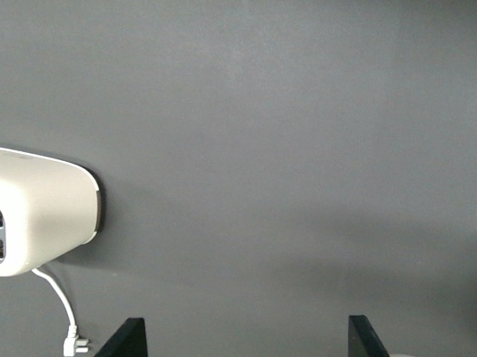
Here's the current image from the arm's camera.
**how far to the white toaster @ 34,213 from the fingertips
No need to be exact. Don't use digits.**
three hundred ninety millimetres

